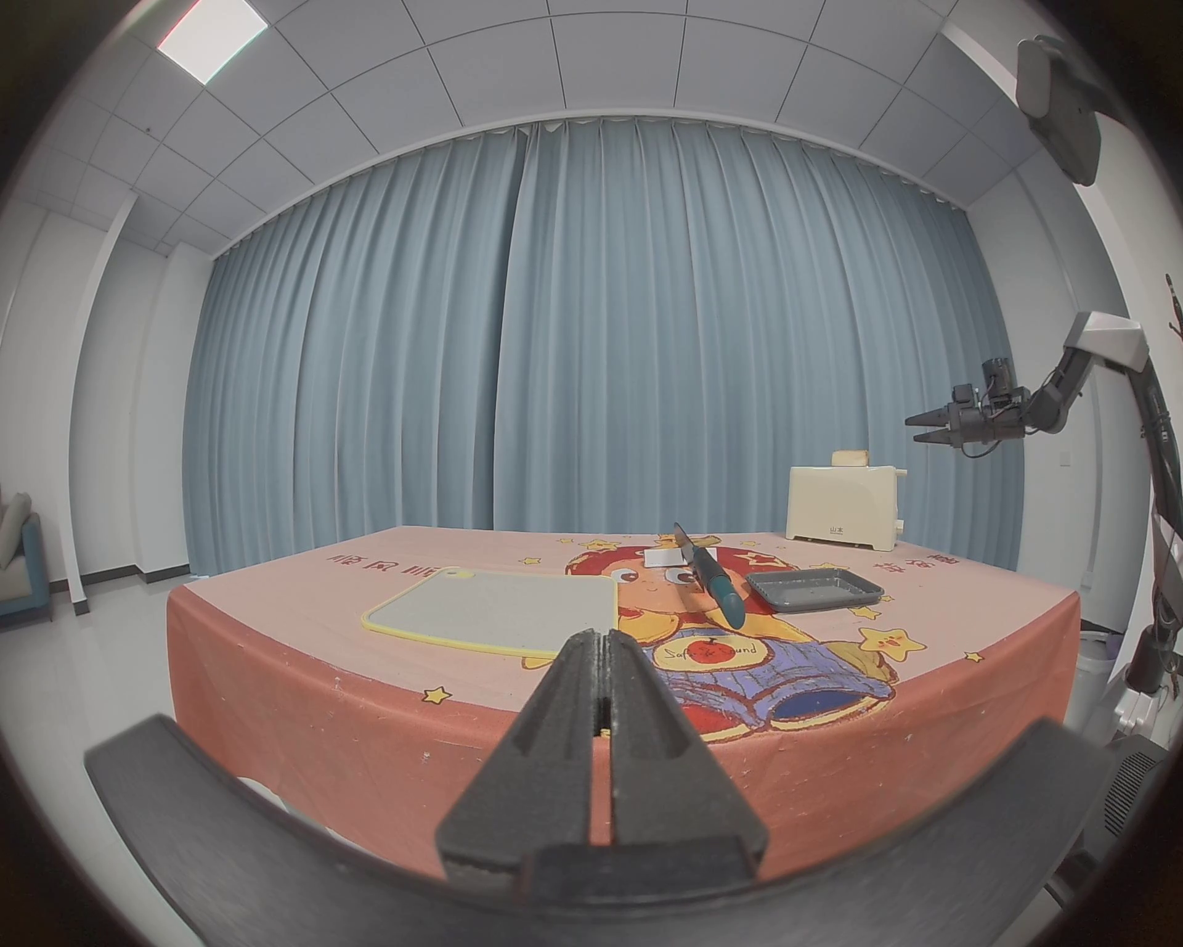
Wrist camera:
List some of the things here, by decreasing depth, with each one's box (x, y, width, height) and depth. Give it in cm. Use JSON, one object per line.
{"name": "cream toaster", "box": [786, 451, 121, 101], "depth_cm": 51.6}
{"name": "white card", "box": [644, 547, 74, 21], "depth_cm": 50.6}
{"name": "black rectangular tray", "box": [746, 568, 138, 45], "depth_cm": 32.7}
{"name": "knife with teal handle", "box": [674, 523, 72, 106], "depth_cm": 28.3}

